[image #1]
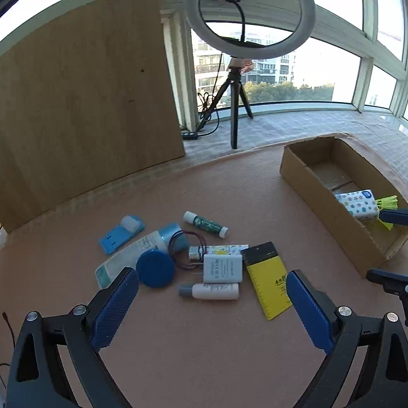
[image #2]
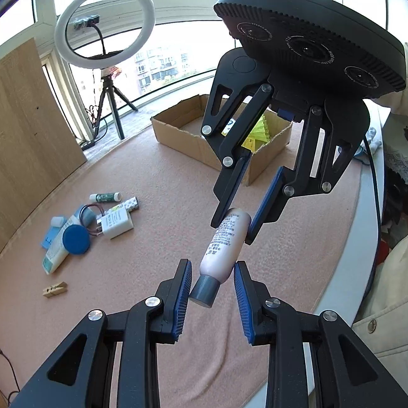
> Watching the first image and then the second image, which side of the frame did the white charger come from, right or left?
Right.
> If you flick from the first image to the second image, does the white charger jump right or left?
Left.
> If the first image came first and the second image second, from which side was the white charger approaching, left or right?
Right.
